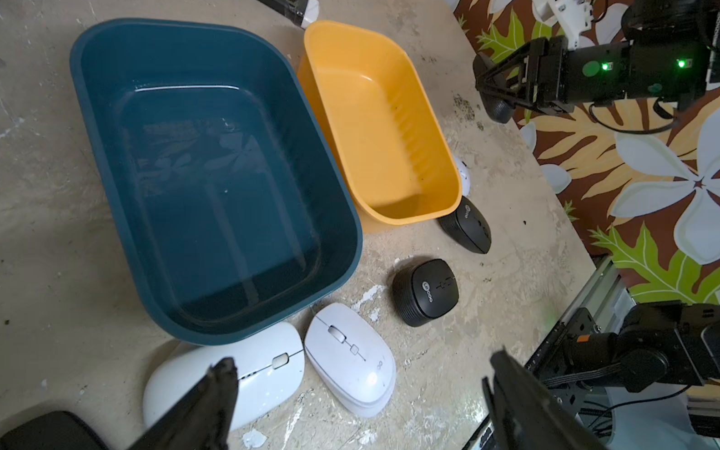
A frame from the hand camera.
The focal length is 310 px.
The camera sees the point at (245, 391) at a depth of 23 centimeters.
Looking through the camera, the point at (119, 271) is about 24 centimeters away.
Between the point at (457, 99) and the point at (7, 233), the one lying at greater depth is the point at (457, 99).
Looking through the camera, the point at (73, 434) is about 19 centimeters away.
